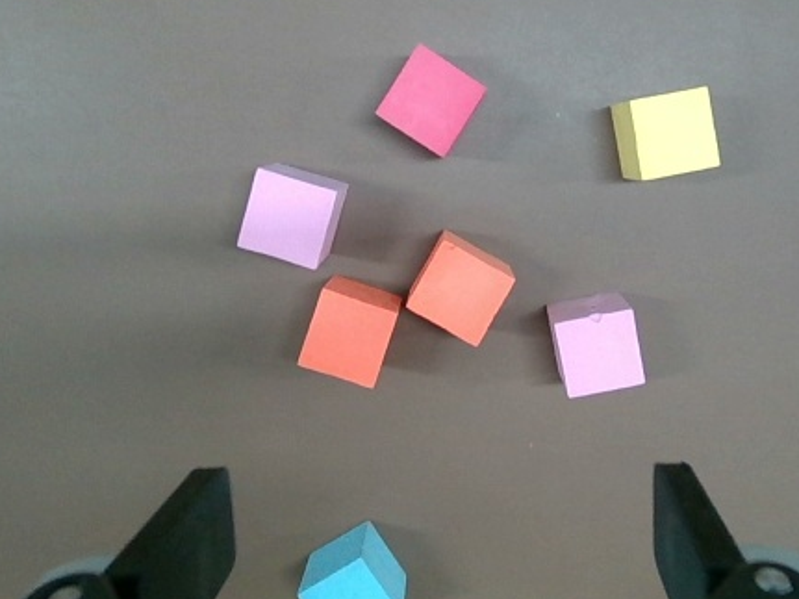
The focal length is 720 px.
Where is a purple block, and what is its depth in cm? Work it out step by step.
Position in the image: (596, 344)
Endpoints: (587, 298), (606, 390)
Apparent span = sqrt((606 - 587)^2 + (390 - 298)^2) = 94 px
Actual span ≈ 7.2 cm
Distance from the camera = focal length * actual span / apparent span = 720 * 7.2 / 94 = 55.1 cm
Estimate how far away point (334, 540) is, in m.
0.603
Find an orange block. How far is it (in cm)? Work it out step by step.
Position in the image: (460, 288)
Endpoints: (422, 267), (497, 308)
Apparent span = sqrt((497 - 422)^2 + (308 - 267)^2) = 85 px
Actual span ≈ 6.3 cm
Distance from the camera = focal length * actual span / apparent span = 720 * 6.3 / 85 = 53.4 cm
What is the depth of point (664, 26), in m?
0.569
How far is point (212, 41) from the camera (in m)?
0.558
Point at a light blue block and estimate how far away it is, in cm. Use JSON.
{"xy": [353, 579], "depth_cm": 54.8}
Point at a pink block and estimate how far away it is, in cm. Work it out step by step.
Position in the image: (432, 99)
Endpoints: (397, 78), (466, 123)
Apparent span = sqrt((466 - 397)^2 + (123 - 78)^2) = 82 px
Actual span ≈ 5.8 cm
Distance from the camera = focal length * actual span / apparent span = 720 * 5.8 / 82 = 50.9 cm
